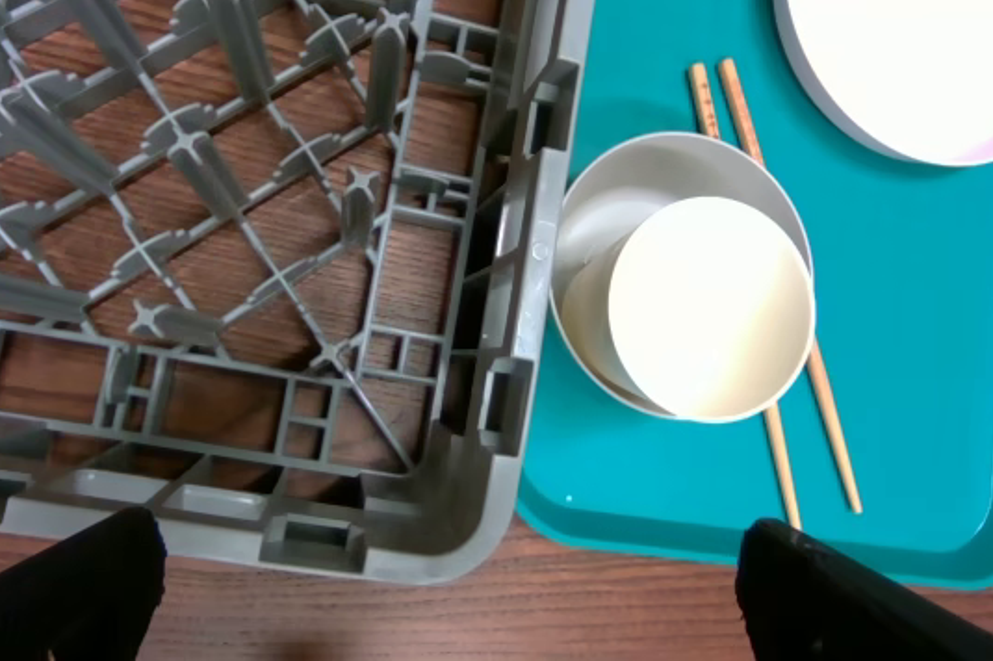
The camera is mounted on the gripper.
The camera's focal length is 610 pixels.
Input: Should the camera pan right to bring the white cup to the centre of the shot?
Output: yes
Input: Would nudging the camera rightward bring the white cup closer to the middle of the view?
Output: yes
